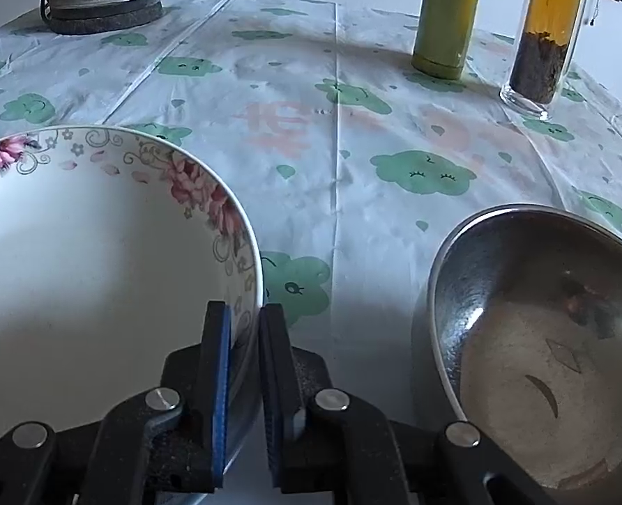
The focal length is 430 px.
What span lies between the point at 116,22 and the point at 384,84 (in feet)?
1.077

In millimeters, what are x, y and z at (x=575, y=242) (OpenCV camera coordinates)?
(110, -1, 153)

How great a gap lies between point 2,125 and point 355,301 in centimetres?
28.7

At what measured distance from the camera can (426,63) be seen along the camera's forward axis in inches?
16.10

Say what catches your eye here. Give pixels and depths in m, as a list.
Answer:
- pink-flowered plate [39,303]: 0.152 m
- bench [303,114]: 0.304 m

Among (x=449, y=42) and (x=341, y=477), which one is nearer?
(x=341, y=477)

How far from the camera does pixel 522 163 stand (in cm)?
29.9

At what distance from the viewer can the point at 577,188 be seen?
290mm

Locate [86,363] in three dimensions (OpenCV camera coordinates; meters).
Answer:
(-0.082, 0.044, 0.141)

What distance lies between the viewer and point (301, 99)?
0.323 meters

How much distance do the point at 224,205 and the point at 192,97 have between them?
19.8 cm

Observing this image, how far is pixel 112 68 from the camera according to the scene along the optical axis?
0.337 meters

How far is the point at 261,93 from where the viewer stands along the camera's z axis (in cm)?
32.3

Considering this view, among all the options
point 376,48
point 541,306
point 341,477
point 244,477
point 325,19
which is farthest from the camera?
point 325,19

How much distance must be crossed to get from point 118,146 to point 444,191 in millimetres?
190

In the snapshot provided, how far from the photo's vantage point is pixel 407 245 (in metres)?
0.220

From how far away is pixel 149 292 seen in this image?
0.158 metres

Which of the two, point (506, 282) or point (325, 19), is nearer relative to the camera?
point (506, 282)
